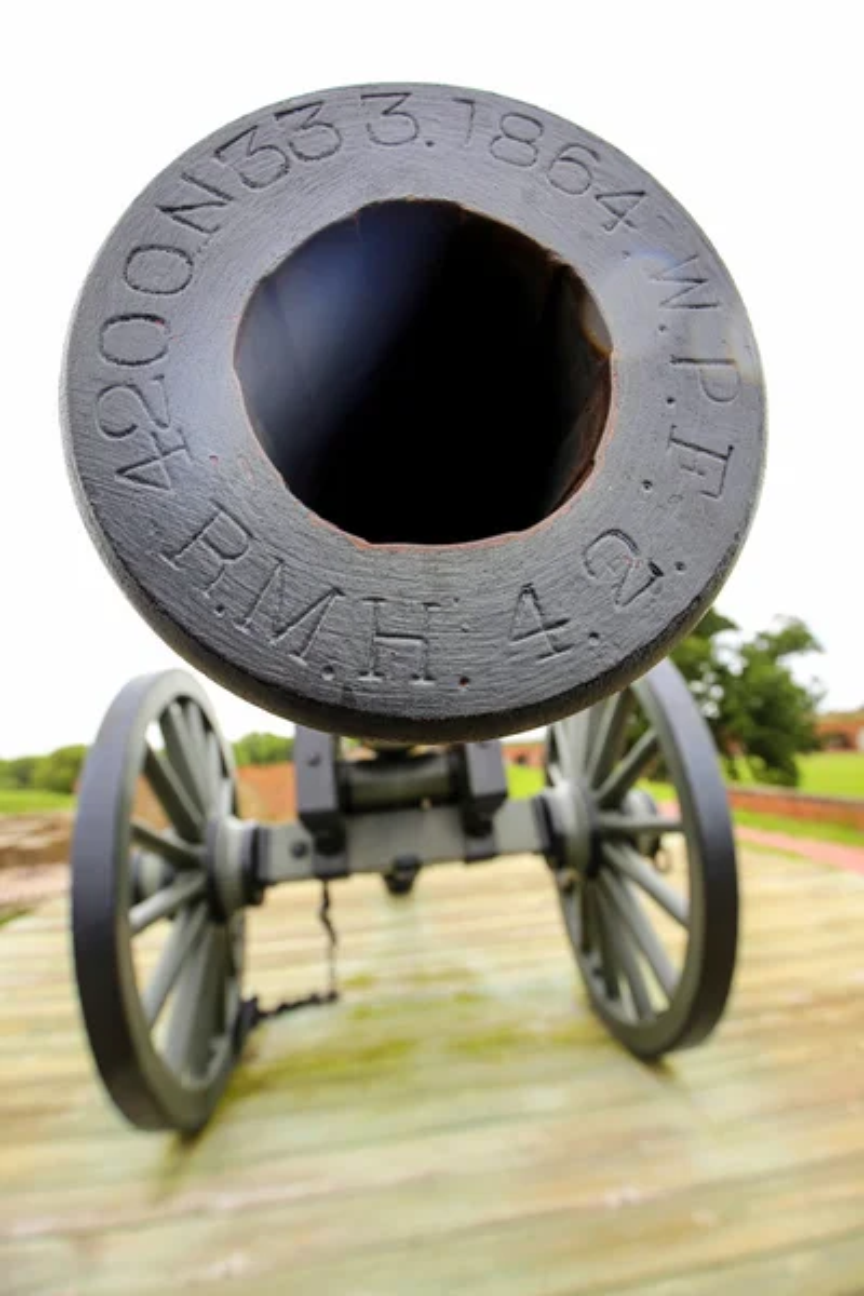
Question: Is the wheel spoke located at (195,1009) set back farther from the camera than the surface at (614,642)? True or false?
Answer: true

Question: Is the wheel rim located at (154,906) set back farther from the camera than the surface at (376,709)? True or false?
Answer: true

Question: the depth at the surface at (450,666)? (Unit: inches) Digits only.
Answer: 64.9

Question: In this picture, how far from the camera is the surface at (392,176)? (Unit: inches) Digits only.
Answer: 71.0

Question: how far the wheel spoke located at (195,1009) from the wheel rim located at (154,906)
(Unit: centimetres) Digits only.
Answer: 41.2

